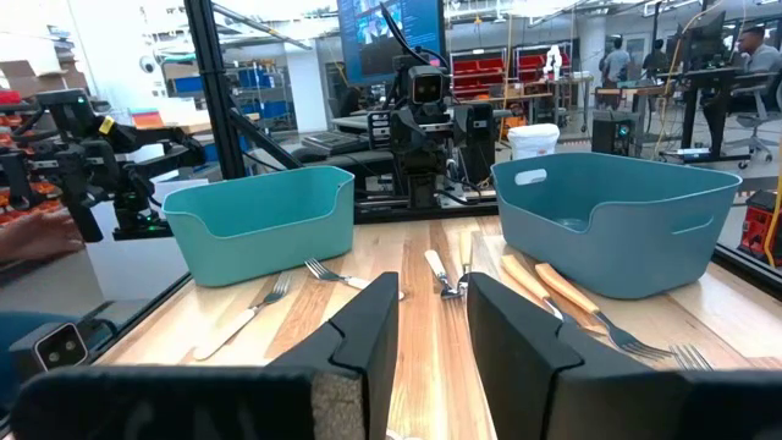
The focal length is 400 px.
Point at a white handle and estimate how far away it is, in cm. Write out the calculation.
Pixel: (226, 331)
Edge pixels: (195, 358), (255, 310)
Size in pixels = √((255 − 195)² + (358 − 310)²) = 77 px
Actual size ≈ 9.2 cm
Depth = focal length × actual size ÷ size in pixels = 400 × 9.2 ÷ 77 = 47.8 cm
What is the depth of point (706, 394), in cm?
3.5
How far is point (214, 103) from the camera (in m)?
0.71
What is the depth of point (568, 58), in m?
4.34
